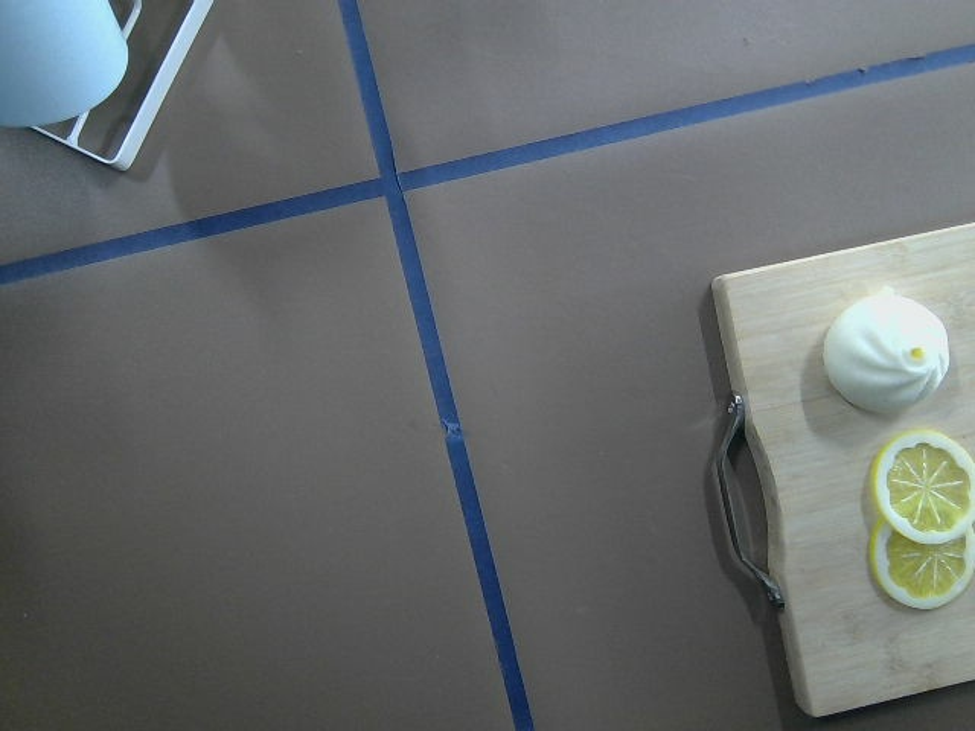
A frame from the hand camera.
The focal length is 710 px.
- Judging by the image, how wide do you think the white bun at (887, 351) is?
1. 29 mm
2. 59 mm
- 2.
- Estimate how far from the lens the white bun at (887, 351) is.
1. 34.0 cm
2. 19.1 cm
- 1.
